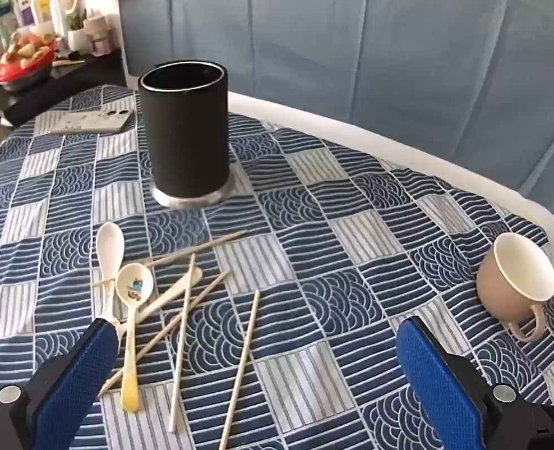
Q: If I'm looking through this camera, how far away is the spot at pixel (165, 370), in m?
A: around 0.286 meters
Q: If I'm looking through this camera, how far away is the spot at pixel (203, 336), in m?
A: around 0.314 meters
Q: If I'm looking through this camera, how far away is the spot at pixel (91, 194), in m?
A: around 0.442 meters
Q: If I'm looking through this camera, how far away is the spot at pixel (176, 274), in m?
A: around 0.361 meters
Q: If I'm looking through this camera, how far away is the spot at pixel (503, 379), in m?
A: around 0.287 meters
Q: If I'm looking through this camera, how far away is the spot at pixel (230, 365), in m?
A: around 0.297 meters
